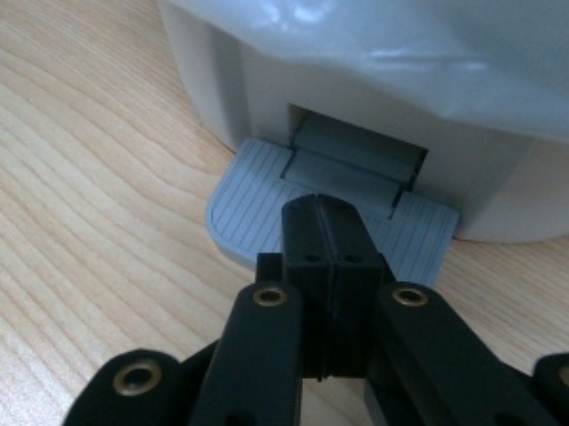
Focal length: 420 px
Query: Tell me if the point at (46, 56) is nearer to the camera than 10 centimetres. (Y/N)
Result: N.
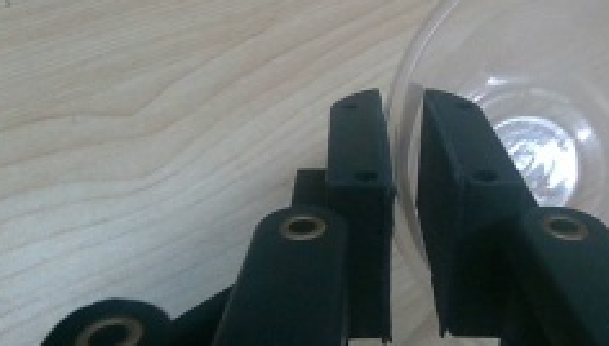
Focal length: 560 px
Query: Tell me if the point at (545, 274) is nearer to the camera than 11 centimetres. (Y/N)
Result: Y.
